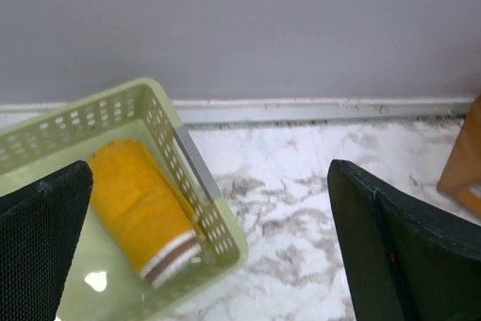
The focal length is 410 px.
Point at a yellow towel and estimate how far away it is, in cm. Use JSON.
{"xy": [143, 210], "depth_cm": 39.0}
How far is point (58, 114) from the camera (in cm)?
38.6
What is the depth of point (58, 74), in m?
0.417
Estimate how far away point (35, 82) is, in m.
0.426
